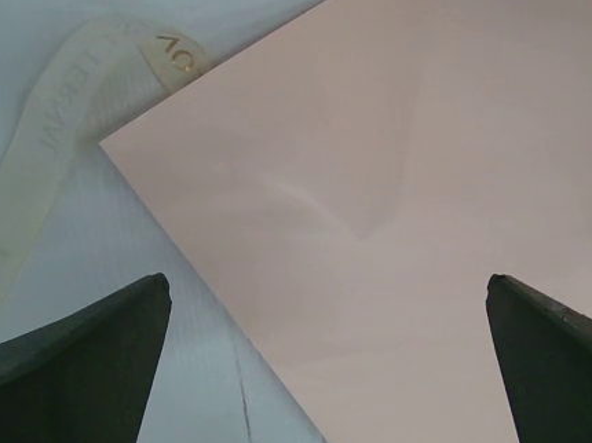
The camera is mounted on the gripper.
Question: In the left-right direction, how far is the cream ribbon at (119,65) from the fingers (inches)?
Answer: left by 3.6 inches

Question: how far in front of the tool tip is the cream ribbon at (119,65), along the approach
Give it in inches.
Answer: 4.8 inches

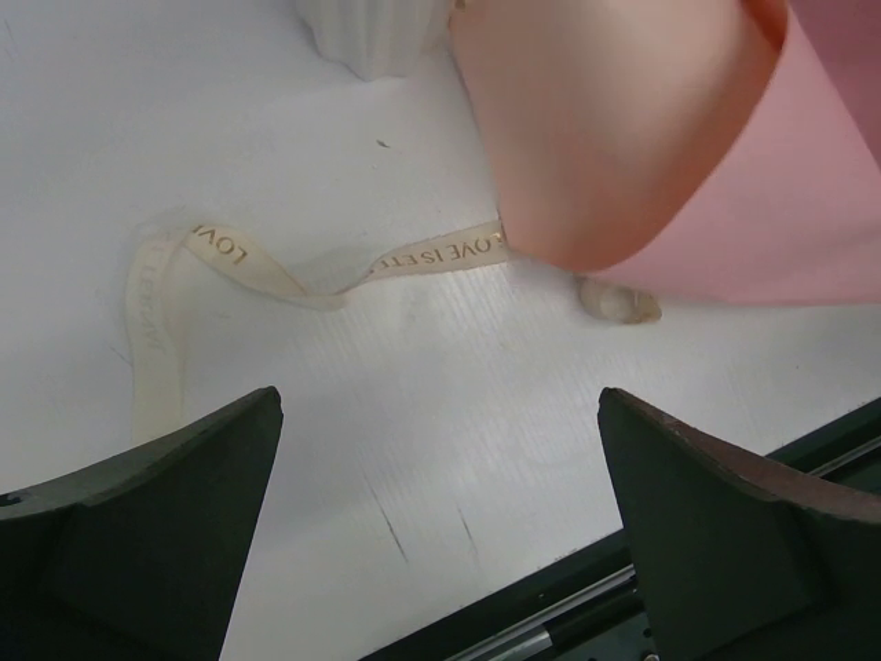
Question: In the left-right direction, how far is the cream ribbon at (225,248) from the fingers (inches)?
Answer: left by 4.6 inches

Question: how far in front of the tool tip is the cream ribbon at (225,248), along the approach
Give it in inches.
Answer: 5.6 inches

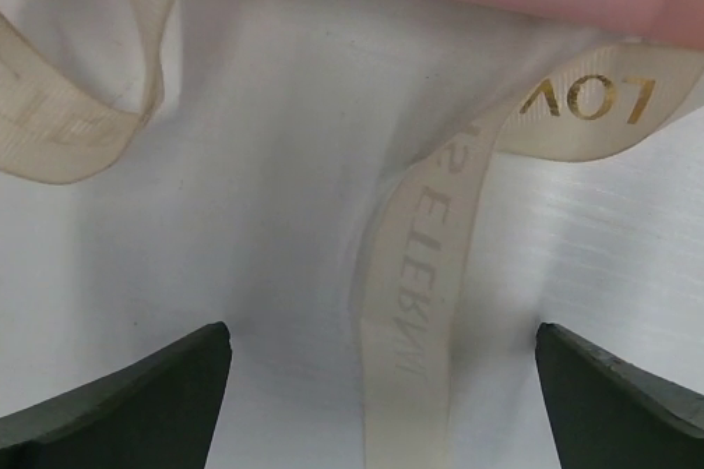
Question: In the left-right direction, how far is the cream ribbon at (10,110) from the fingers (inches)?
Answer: left by 2.8 inches

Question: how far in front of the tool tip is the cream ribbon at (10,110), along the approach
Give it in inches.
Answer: 0.4 inches

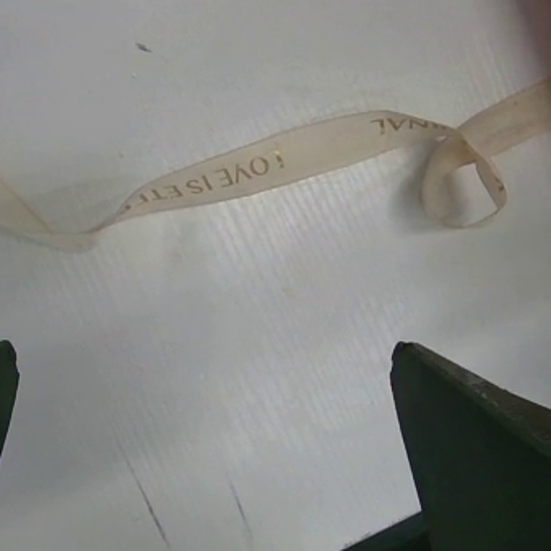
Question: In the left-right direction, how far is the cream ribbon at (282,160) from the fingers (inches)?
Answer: right by 1.5 inches

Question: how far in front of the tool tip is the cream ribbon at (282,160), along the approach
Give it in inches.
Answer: 6.3 inches

